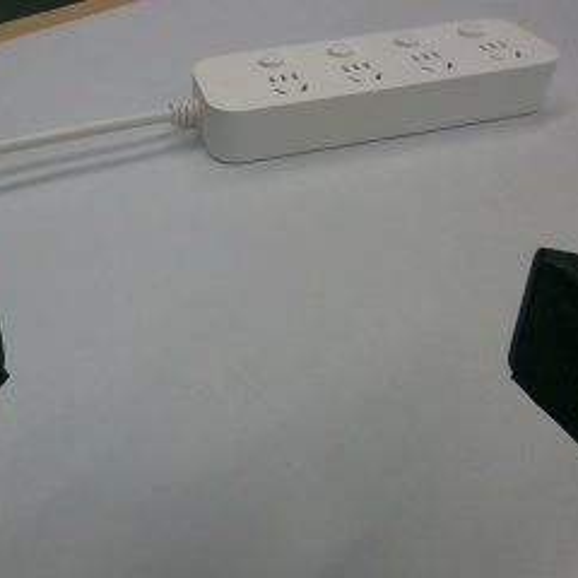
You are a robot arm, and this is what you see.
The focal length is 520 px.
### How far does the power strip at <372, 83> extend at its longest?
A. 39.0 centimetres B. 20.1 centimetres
B. 20.1 centimetres

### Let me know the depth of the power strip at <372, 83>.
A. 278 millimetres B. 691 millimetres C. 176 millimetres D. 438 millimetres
A. 278 millimetres

